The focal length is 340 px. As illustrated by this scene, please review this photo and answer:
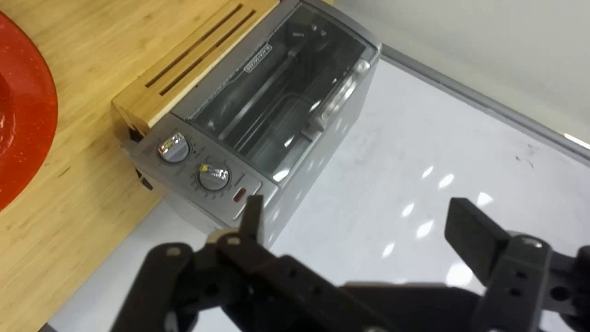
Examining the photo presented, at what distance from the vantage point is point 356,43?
53.5cm

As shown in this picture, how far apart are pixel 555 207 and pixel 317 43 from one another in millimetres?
716

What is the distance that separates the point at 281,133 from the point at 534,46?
73.6cm

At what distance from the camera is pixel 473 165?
843 millimetres

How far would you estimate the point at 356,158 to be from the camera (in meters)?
0.820

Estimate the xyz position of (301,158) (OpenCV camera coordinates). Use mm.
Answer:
(9, -13, 456)

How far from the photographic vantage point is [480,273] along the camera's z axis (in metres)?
0.134

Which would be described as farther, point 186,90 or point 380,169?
point 380,169

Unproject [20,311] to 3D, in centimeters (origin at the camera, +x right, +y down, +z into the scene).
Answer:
(-41.7, 22.0, 51.7)

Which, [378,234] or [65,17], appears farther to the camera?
[378,234]

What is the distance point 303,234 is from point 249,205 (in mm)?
594

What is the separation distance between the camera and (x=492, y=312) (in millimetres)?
76

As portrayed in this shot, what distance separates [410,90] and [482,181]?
0.307 m

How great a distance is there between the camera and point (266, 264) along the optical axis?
96 mm

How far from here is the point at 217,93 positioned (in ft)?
1.535

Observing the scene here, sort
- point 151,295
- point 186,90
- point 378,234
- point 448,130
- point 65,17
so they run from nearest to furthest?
point 151,295
point 65,17
point 186,90
point 378,234
point 448,130

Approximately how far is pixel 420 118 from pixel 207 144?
0.652m

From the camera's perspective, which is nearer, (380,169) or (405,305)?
(405,305)

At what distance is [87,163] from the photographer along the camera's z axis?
0.470 metres

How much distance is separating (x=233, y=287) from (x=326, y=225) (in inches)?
24.94

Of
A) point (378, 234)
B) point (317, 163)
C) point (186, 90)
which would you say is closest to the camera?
point (186, 90)

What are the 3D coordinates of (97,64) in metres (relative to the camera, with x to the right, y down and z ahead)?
(-0.232, -0.122, 0.399)

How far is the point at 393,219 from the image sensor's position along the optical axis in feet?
2.489
